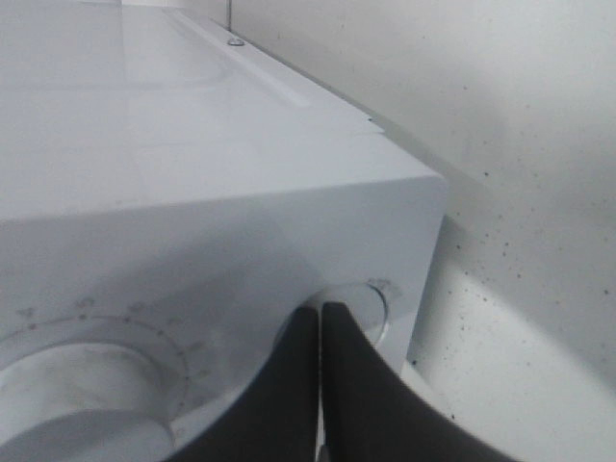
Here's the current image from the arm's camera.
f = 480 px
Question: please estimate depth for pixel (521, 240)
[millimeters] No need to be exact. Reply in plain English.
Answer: The scene depth at pixel (521, 240) is 125 mm.

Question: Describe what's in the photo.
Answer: A close-up of a pale box-like housing with round parts on its front face, resting on a light surface, with a dark pointed shape in the foreground.

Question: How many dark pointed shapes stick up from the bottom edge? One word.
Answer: One

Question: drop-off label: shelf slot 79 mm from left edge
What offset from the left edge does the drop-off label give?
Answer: The label gives 79 mm from the left edge.

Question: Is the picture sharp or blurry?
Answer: somewhat blurry

